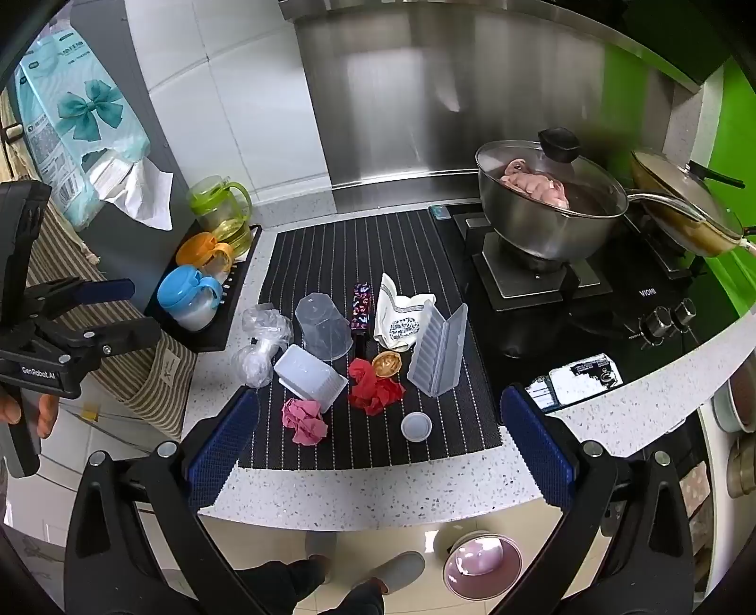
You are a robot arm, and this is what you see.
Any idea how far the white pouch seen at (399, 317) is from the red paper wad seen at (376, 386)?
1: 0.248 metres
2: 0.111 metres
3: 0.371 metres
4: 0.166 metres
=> 2: 0.111 metres
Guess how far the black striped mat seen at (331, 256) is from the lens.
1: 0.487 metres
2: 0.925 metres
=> 1: 0.487 metres
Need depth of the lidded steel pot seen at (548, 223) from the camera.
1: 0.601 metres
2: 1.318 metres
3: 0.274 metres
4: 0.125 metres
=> 3: 0.274 metres
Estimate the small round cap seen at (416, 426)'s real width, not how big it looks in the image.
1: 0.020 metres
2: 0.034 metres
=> 2: 0.034 metres
